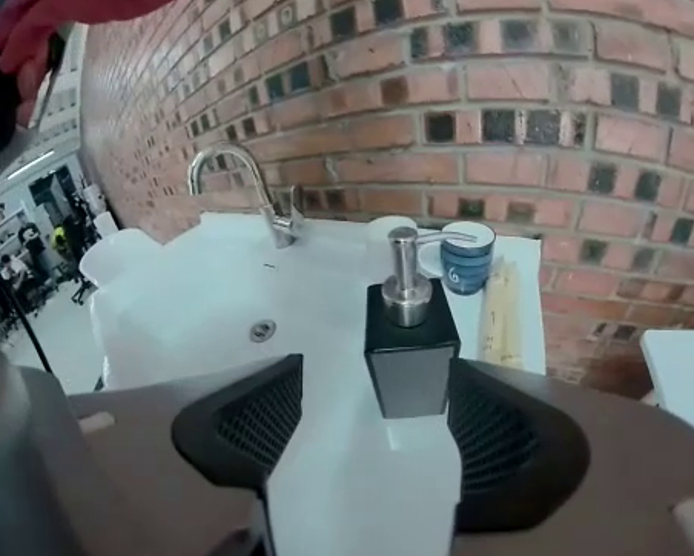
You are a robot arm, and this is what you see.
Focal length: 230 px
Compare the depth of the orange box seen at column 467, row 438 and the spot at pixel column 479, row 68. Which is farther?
I don't see an orange box.
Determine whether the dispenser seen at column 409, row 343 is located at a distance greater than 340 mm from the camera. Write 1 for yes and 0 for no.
0
